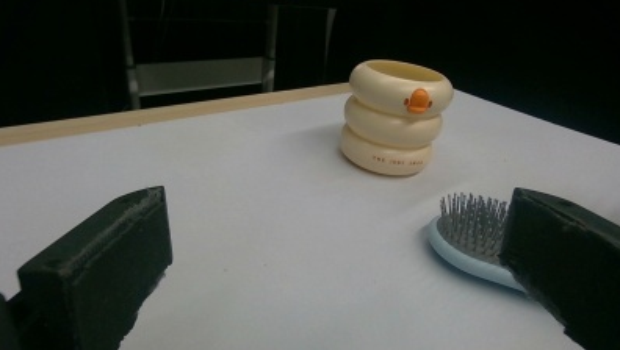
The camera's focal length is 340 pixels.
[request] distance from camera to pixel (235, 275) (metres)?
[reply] 0.221 meters
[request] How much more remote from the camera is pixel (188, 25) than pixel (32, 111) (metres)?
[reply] 0.458 meters
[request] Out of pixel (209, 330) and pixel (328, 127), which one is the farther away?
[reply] Pixel (328, 127)
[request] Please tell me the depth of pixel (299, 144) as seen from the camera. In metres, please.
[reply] 0.399 meters
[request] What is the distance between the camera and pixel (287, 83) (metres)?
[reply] 2.271 meters
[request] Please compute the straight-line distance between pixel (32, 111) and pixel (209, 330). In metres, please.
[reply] 1.352 meters
